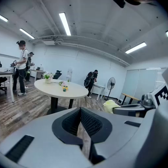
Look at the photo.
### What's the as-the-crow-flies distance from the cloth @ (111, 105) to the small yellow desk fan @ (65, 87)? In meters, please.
0.63

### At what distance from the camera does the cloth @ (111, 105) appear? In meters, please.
0.16

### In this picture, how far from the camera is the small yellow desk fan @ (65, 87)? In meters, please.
0.67

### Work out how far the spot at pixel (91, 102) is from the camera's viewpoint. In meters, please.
2.24

